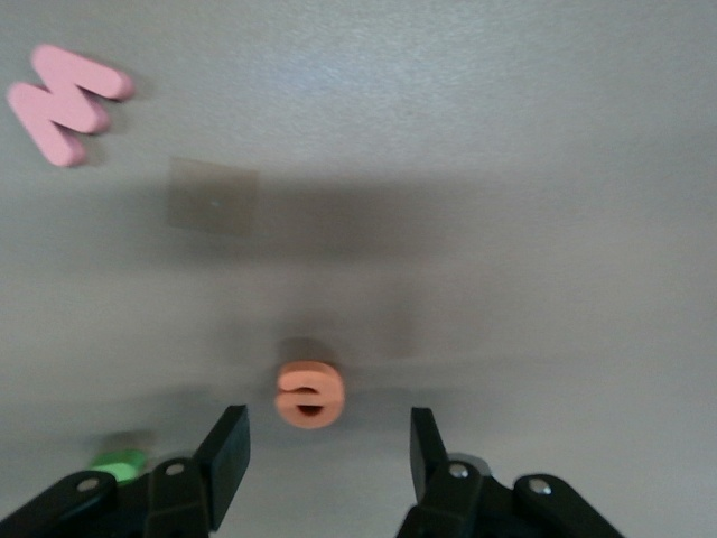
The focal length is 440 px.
When the spot at [631, 110] and the spot at [509, 455] are compared by camera distance, the farther is the spot at [509, 455].
From the spot at [90, 513] to the spot at [557, 219] it is 15.9cm.
From the lens, the spot at [499, 52] is about 13.7cm away.
The spot at [557, 219] sits 15.2cm from the camera.
The Euclidean distance from the spot at [653, 244] to the spot at [631, 110] measures 4.8cm.
